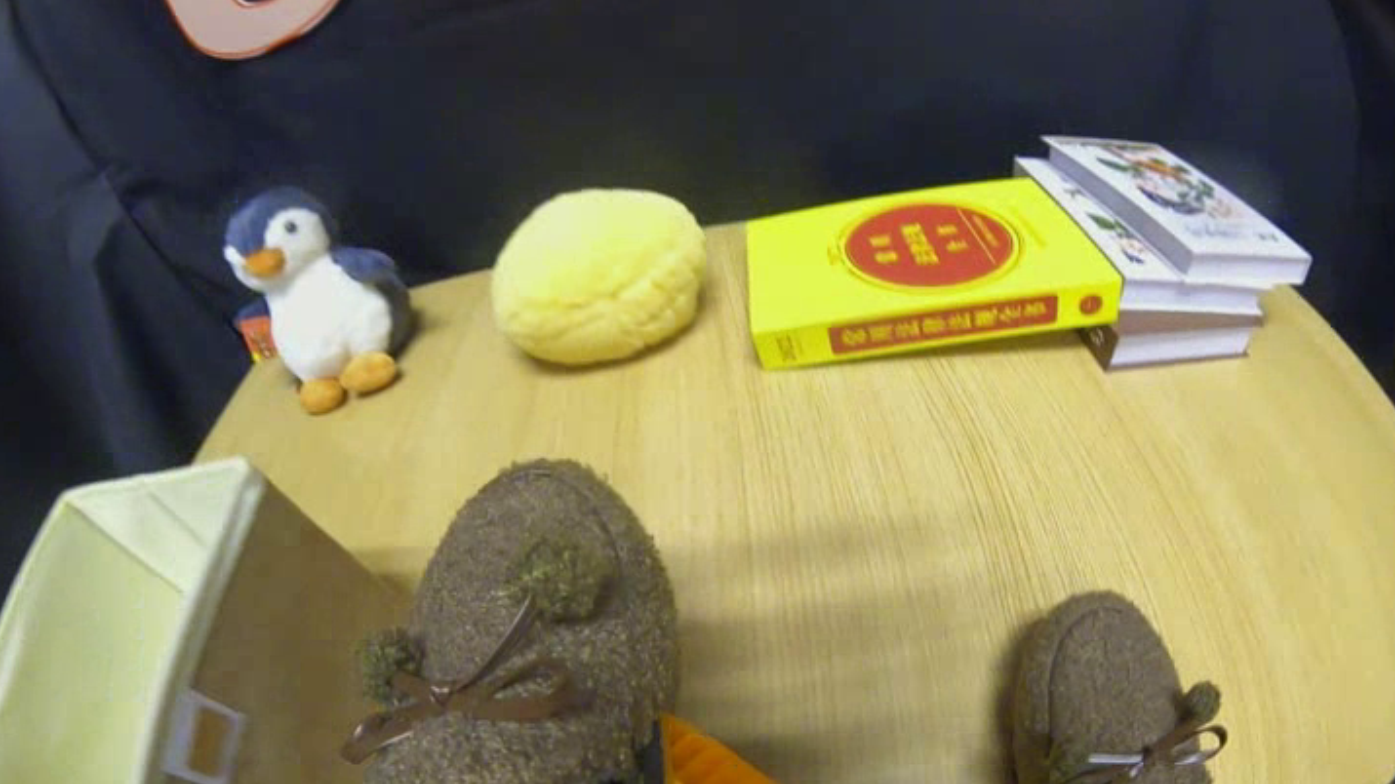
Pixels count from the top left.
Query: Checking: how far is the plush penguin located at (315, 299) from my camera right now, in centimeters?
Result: 50 cm
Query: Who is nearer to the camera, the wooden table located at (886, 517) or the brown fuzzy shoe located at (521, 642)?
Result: the brown fuzzy shoe
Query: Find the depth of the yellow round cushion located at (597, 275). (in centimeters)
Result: 42 cm
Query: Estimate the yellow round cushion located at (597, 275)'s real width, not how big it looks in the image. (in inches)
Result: 6 in
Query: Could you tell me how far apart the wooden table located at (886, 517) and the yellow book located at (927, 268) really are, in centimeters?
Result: 21 cm
